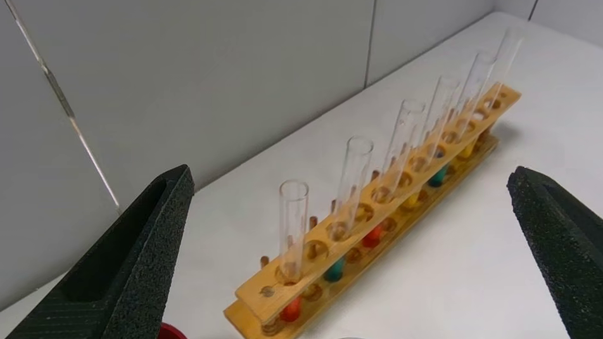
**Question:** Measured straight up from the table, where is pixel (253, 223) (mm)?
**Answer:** 0

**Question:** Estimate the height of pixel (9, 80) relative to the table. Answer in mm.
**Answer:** 206

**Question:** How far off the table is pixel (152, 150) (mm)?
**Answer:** 84

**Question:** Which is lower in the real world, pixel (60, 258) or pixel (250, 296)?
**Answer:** pixel (60, 258)

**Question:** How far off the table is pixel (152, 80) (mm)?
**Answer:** 158

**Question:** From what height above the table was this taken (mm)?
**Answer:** 380

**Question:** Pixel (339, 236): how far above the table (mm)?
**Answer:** 91

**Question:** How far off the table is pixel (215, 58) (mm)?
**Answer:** 152

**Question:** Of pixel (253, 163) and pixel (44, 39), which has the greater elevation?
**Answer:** pixel (44, 39)

